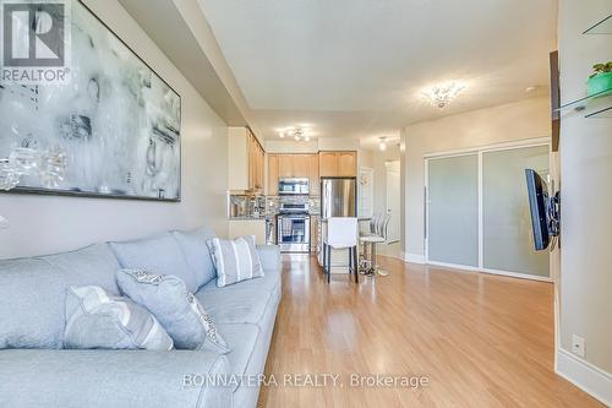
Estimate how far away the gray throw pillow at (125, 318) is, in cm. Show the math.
Edge pixels: (63, 340), (173, 342)
Real size ≈ 34.7 cm
Size in the image = √((173 − 63)² + (342 − 340)²) = 110 px
Focal length ≈ 290 px
Depth = focal length × real size / size in the image = 290 × 34.7 / 110 = 91.5 cm
